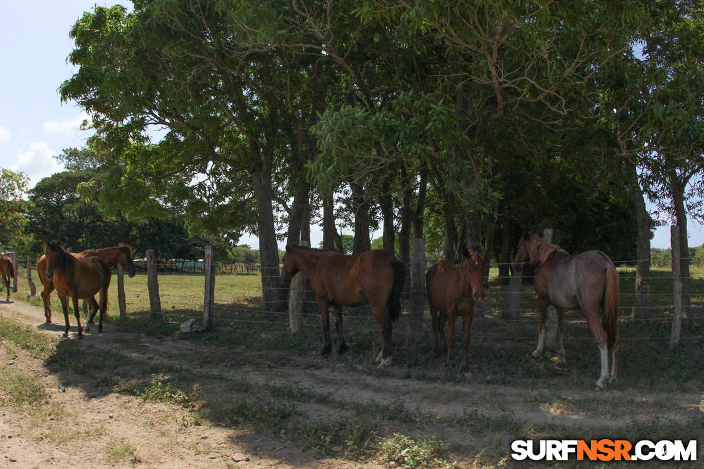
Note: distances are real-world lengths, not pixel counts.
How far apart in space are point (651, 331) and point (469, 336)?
5.22 metres

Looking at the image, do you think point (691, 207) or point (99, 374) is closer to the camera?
point (99, 374)

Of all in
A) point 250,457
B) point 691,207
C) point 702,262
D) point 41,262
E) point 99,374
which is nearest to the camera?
point 250,457

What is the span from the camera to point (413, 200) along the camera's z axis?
62.3 feet

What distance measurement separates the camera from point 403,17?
23.4ft

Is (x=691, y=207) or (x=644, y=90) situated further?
(x=691, y=207)

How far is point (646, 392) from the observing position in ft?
20.7

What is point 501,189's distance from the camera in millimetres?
18984

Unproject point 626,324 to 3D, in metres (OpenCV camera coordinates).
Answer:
(6.28, 2.06, 11.12)

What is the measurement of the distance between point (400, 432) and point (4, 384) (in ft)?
18.4

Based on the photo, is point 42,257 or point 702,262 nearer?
point 42,257

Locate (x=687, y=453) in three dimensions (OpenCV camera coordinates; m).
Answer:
(2.95, 1.92, 4.27)

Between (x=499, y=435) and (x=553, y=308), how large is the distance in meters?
5.34

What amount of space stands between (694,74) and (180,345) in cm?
1198

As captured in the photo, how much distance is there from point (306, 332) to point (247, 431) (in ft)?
17.9

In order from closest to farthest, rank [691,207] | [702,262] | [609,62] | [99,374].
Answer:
[99,374], [609,62], [691,207], [702,262]

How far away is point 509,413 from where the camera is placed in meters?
5.44

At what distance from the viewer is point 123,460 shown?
439cm

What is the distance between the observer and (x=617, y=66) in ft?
30.9

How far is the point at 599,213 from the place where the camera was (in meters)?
26.0

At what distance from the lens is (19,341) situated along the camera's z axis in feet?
31.7

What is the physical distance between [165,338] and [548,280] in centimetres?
790

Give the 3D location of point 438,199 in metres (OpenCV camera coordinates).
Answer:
(3.80, -1.54, 21.36)
